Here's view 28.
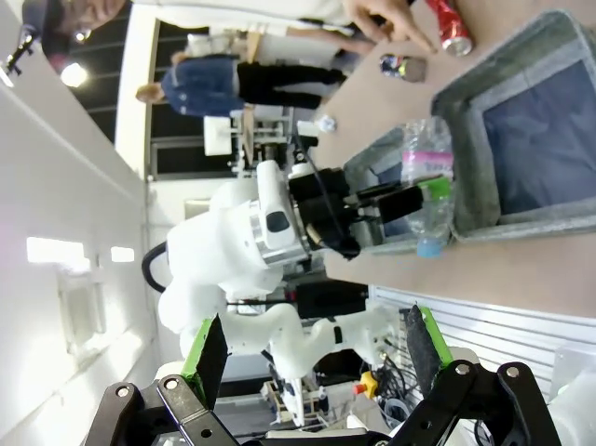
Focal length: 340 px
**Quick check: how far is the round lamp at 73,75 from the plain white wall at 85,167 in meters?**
~2.05 m

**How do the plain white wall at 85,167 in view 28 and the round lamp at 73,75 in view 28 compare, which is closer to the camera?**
the plain white wall

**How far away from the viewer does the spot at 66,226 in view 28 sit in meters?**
~2.67 m

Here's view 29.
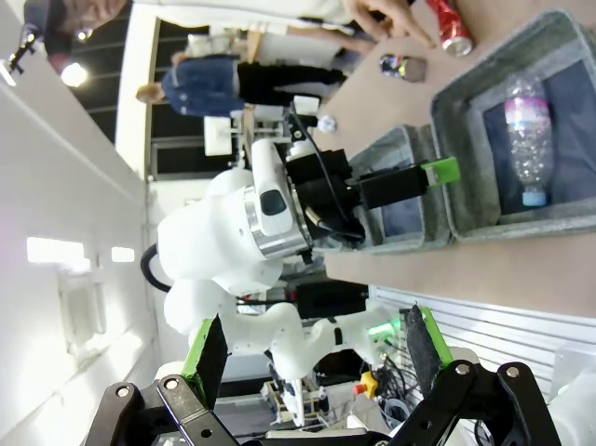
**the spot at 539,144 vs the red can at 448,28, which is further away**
the red can at 448,28

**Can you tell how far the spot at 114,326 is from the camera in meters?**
~3.61 m

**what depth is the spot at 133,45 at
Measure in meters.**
~5.26 m

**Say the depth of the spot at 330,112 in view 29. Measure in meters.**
~1.10 m

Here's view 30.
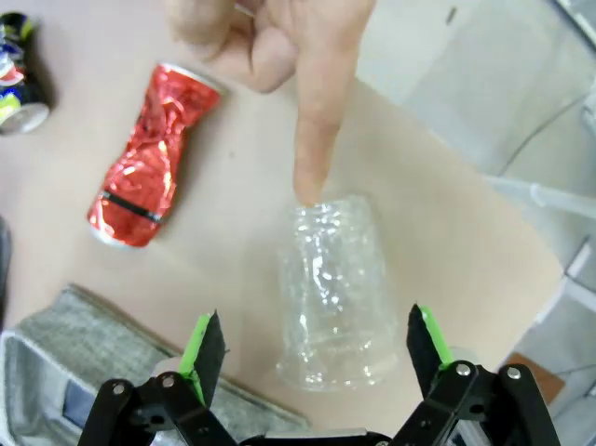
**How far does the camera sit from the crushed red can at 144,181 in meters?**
~0.20 m

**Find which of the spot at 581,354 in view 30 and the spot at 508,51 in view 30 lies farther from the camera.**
the spot at 581,354 in view 30

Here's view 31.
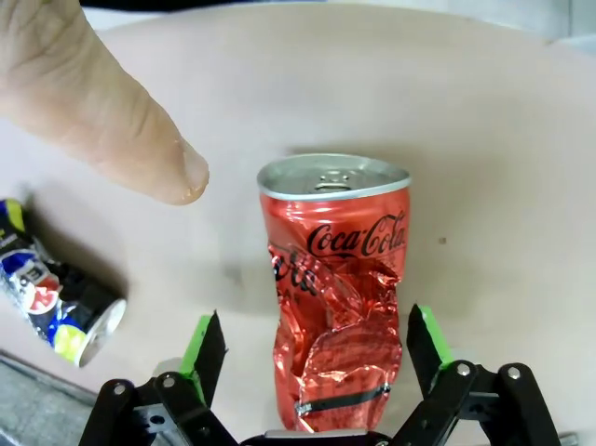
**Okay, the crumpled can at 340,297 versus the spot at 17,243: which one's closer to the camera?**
the crumpled can at 340,297

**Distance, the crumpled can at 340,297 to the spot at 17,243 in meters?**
~0.18 m

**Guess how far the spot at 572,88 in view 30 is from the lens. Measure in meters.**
~1.00 m

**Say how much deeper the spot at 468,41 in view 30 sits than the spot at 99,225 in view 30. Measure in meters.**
~0.79 m

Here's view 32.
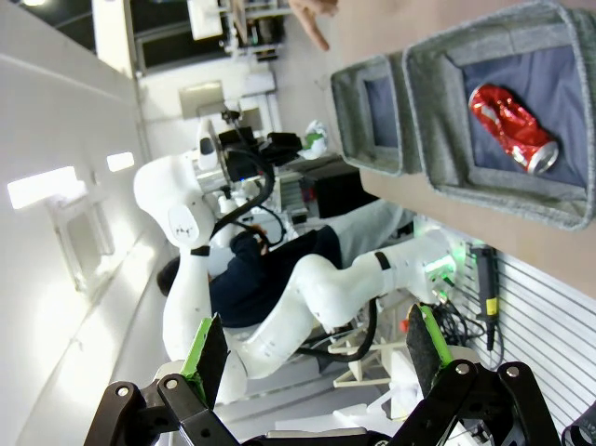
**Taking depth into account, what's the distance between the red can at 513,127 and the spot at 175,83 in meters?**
~6.22 m

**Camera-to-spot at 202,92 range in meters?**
~5.60 m

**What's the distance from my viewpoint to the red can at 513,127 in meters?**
~0.33 m

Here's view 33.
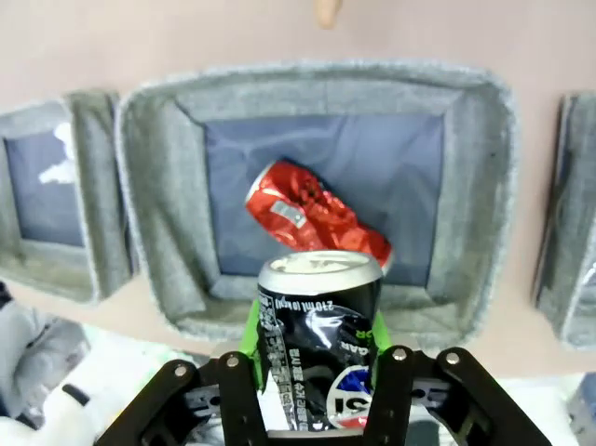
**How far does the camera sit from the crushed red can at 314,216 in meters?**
~0.27 m

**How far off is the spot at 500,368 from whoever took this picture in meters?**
~0.33 m

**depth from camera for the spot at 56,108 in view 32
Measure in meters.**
~2.48 m

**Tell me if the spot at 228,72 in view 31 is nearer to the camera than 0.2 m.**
yes

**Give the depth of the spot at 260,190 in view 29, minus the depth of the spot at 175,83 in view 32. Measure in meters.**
-5.17 m

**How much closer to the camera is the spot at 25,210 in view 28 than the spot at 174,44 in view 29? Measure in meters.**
3.53 m

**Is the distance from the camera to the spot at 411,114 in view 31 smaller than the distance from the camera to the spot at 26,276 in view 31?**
yes

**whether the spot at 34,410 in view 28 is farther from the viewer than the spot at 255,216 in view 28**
yes

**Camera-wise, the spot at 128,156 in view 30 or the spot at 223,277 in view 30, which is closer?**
the spot at 128,156 in view 30

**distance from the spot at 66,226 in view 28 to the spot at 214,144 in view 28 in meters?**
~3.07 m

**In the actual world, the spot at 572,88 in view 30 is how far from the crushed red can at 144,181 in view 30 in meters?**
~1.59 m

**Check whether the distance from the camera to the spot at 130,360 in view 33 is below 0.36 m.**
no

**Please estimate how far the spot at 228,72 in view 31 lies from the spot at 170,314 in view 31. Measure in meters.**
~0.13 m

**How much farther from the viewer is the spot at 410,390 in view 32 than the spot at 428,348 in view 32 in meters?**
~0.86 m

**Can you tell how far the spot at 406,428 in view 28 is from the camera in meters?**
~0.08 m

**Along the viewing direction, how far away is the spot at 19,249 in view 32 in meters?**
~1.64 m

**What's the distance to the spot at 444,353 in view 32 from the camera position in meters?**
~0.10 m

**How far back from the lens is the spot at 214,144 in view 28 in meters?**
~5.29 m

